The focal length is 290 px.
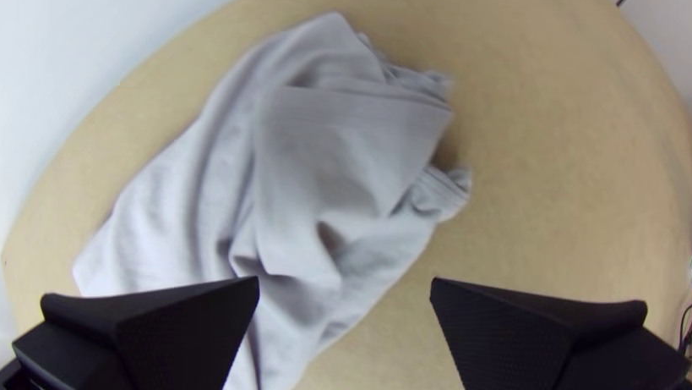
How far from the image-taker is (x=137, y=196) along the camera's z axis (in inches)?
7.80

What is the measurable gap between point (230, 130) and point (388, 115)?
117 mm

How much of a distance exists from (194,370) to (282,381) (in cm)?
15.6

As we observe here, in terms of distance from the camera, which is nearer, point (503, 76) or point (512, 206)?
point (512, 206)

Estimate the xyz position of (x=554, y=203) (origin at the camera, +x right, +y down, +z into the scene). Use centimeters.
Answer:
(18.4, 0.5, 21.0)

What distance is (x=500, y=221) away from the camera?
0.21 meters

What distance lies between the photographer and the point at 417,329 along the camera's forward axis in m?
0.19

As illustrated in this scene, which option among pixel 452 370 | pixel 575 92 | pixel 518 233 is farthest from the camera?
pixel 575 92

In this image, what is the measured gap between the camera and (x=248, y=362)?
0.590 ft

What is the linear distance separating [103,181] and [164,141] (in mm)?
88

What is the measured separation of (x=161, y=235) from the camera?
18.9 cm

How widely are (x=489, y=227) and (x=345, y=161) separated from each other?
132 mm

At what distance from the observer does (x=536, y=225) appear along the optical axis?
0.677 ft

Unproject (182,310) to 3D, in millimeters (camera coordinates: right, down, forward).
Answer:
(-38, 27, 57)

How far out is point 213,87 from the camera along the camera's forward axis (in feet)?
0.78

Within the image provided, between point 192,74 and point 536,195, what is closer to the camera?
point 536,195

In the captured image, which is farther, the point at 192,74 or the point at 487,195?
the point at 192,74

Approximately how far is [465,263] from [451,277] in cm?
1.5

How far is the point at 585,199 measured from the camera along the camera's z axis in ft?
0.69

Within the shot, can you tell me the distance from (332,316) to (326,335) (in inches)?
0.61

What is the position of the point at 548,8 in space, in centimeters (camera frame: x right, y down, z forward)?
(28.1, -26.6, 26.8)

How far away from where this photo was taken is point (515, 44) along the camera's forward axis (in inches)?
9.78

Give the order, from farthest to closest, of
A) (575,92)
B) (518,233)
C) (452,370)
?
(575,92), (518,233), (452,370)
